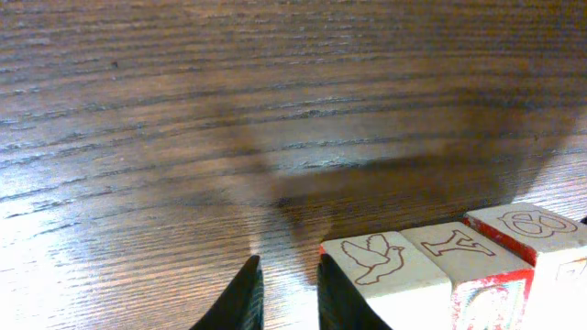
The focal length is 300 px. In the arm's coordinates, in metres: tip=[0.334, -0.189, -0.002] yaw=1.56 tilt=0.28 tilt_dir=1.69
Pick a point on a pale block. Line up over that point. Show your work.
Pale block: at (402, 283)
Going straight down, the gripper lands at: (284, 252)
Offset right in the picture ≈ 0.027 m
Offset up in the picture ≈ 0.007 m (measured in the arm's xy plane; from this camera angle, the point appears below the landing spot)
Picture right, in the arm's axes = (cos(yaw), sin(yaw)) = (cos(1.56), sin(1.56)) = (0.011, 1.000)
Picture up, in the arm's axes = (-sin(yaw), cos(yaw)) = (-1.000, 0.011)
Move = offset right * picture right + offset up * picture up = 0.027 * (0.011, 1.000) + 0.007 * (-1.000, 0.011) = (-0.007, 0.027) m
Goal = tip + move = (0.334, -0.189) + (-0.007, 0.027) = (0.327, -0.162) m
Length of the move = sqrt((-0.007)^2 + 0.027^2) = 0.028 m
Already lined up (within 0.02 m)? 0.028 >= 0.02, so no
